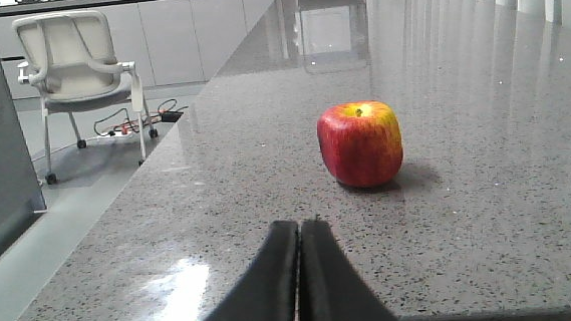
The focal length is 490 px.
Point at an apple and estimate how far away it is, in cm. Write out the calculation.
Location: (361, 143)
Edges: (352, 102), (369, 187)
Apparent size = √((369 - 352)² + (187 - 102)²) = 87 px
True size ≈ 7.5 cm
Distance = focal length · true size / apparent size = 490 · 7.5 / 87 = 42.2 cm
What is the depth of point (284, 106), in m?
0.667
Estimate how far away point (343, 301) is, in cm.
8.4
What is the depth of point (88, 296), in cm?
32.1
